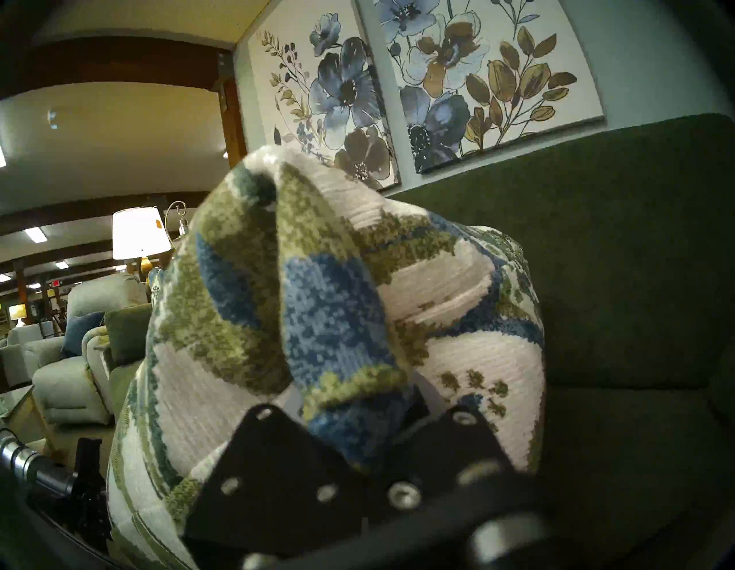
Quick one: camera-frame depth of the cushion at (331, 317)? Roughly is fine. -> 8cm
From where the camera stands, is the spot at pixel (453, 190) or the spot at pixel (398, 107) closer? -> the spot at pixel (453, 190)
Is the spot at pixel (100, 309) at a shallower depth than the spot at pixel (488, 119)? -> no
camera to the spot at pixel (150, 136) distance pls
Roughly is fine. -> 244cm
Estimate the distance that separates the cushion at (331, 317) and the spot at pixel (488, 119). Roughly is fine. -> 97cm
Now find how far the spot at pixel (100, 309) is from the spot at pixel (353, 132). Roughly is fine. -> 249cm
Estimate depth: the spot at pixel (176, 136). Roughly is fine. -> 261cm
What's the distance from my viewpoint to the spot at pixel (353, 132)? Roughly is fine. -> 115cm
